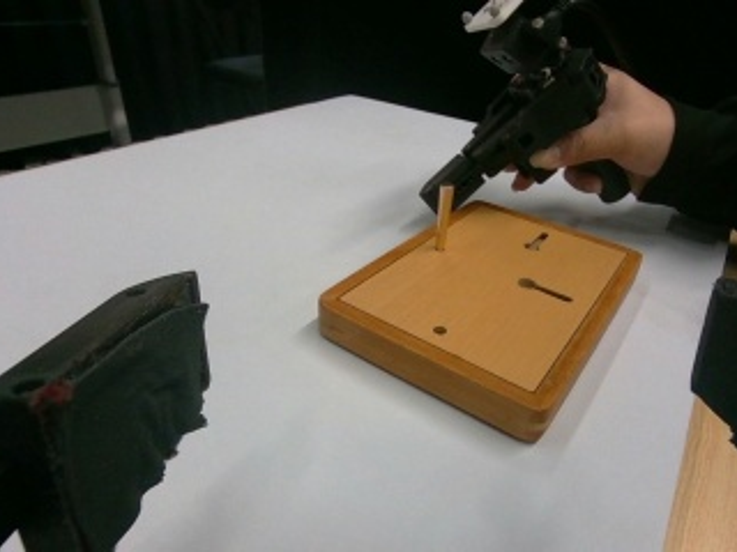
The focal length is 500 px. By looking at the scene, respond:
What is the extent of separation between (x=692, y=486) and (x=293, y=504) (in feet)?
0.499

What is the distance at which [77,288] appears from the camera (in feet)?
0.947

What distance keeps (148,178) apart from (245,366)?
0.853 feet

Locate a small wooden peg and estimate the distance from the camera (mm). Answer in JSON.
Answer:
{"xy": [443, 217], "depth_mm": 291}

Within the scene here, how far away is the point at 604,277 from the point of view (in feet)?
0.899

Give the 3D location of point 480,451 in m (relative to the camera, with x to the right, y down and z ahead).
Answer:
(0.045, 0.071, 0.197)

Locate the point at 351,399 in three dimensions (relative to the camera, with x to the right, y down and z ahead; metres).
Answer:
(-0.007, 0.054, 0.221)

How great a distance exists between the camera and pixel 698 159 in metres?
0.308

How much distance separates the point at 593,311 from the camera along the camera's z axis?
0.245 meters

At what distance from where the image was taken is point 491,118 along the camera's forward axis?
0.340 meters

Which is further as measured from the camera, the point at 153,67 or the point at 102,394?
the point at 153,67

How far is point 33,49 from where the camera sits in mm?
1536

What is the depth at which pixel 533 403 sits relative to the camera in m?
0.191

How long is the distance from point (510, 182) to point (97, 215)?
334 mm

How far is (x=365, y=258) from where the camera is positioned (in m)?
0.326

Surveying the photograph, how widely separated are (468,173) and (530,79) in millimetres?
72

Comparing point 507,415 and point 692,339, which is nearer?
point 507,415

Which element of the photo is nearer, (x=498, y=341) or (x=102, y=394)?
(x=102, y=394)
